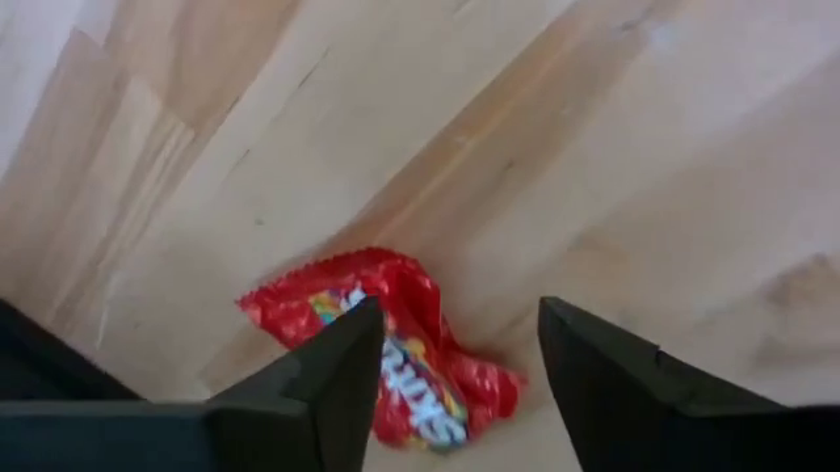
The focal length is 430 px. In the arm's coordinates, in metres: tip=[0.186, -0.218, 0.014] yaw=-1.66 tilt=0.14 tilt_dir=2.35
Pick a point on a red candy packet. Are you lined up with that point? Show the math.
Red candy packet: pixel (448, 392)
Spot straight below the gripper: (463, 276)
Offset right in the picture ≈ -0.003 m
Offset up in the picture ≈ -0.030 m
Picture right, in the arm's axes = (cos(yaw), sin(yaw)) = (cos(-1.66), sin(-1.66)) = (-0.089, -0.996)
Picture up, in the arm's axes = (-sin(yaw), cos(yaw)) = (0.996, -0.089)
Move = offset right · picture right + offset up · picture up = -0.003 · (-0.089, -0.996) + (-0.030) · (0.996, -0.089) = (-0.030, 0.006) m
Goal = tip + move = (0.186, -0.218) + (-0.030, 0.006) = (0.156, -0.212) m
Distance to move = √((-0.030)² + 0.006²) = 0.031 m
Lined up (within 0.02 m)? 0.031 ≥ 0.02, so no
